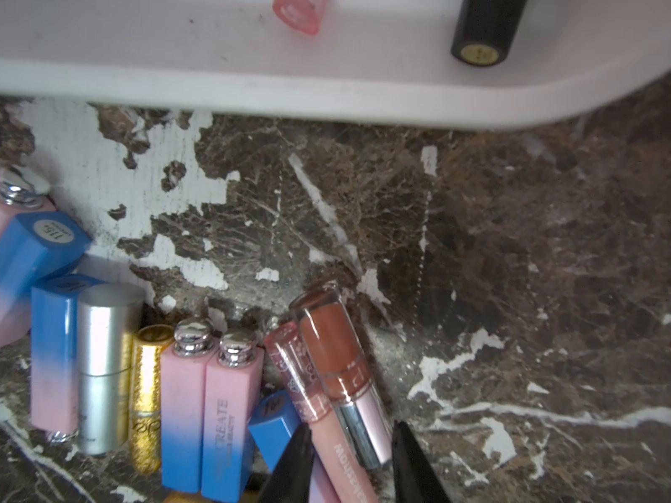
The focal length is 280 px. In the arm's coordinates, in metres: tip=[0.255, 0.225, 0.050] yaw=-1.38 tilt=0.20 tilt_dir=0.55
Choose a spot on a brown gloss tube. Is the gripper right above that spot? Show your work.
Brown gloss tube: at (333, 348)
Where the gripper would land: (356, 365)
Error right in the image ≈ -0.010 m
Error up in the image ≈ 0.008 m
Image right, in the arm's axes = (cos(yaw), sin(yaw)) = (cos(-1.38), sin(-1.38)) = (0.190, -0.982)
Image up, in the arm's axes = (-sin(yaw), cos(yaw)) = (0.982, 0.190)
Move = error right * image right + error up * image up = -0.010 * (0.190, -0.982) + 0.008 * (0.982, 0.190) = (0.006, 0.011) m
Target = tip + move = (0.255, 0.225) + (0.006, 0.011) = (0.261, 0.236) m
Distance to move = sqrt(0.006^2 + 0.011^2) = 0.013 m
Lined up (within 0.02 m)? 0.013 < 0.02, so yes
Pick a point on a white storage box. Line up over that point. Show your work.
White storage box: at (343, 95)
Where the gripper would land: (356, 365)
Error right in the image ≈ -0.001 m
Error up in the image ≈ 0.087 m
Image right, in the arm's axes = (cos(yaw), sin(yaw)) = (cos(-1.38), sin(-1.38)) = (0.190, -0.982)
Image up, in the arm's axes = (-sin(yaw), cos(yaw)) = (0.982, 0.190)
Move = error right * image right + error up * image up = -0.001 * (0.190, -0.982) + 0.087 * (0.982, 0.190) = (0.085, 0.018) m
Target = tip + move = (0.255, 0.225) + (0.085, 0.018) = (0.340, 0.243) m
Distance to move = sqrt(0.085^2 + 0.018^2) = 0.087 m
Lined up to begin with (within 0.02 m)? 0.087 >= 0.02, so no
